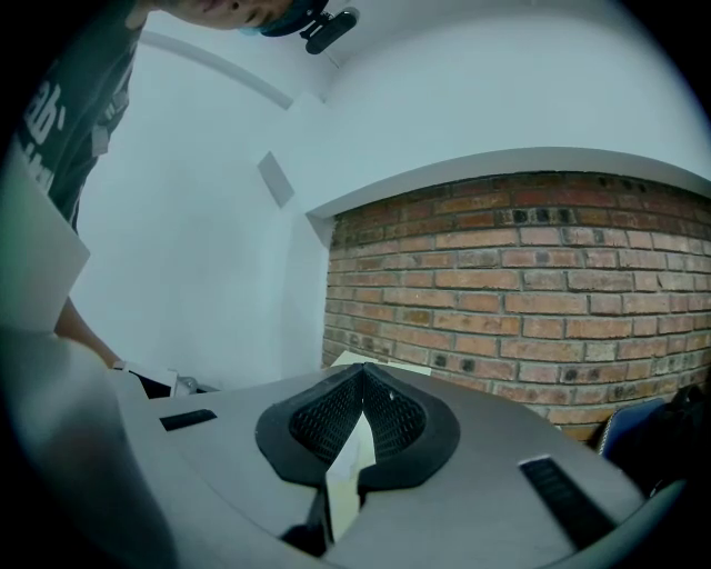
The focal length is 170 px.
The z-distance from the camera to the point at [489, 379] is 13.5 inches.
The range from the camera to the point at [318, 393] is 2.7 inches.
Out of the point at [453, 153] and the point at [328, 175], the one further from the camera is the point at [328, 175].
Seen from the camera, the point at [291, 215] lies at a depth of 25.9 inches.
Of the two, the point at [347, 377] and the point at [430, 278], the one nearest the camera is the point at [347, 377].
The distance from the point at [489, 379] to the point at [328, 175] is 34.8 inches.
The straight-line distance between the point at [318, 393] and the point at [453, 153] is 20.1 inches.
